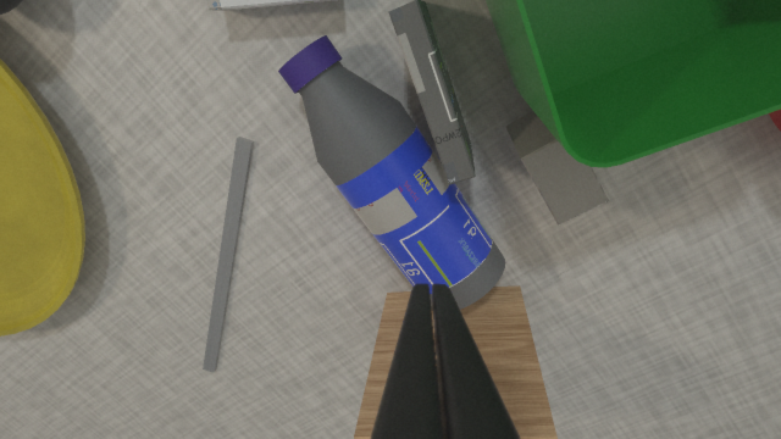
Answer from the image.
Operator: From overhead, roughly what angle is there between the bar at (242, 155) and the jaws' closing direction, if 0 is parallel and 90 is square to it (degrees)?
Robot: 74
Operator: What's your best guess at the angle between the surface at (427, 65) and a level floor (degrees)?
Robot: 0
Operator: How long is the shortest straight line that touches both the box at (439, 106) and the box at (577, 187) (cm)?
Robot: 2.1
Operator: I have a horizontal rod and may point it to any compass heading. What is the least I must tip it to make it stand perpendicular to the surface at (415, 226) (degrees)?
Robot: 83
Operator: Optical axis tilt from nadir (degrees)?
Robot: 26
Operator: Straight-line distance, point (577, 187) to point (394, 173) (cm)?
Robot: 8.3
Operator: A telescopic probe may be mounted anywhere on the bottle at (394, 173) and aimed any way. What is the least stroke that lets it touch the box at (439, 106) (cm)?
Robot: 0.4
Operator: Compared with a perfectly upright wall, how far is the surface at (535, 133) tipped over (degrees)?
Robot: 0
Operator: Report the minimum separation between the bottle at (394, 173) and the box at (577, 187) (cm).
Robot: 3.6
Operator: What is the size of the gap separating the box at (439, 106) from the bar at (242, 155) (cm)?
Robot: 11.0
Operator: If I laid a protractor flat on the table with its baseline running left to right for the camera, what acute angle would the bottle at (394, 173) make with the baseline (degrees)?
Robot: 55
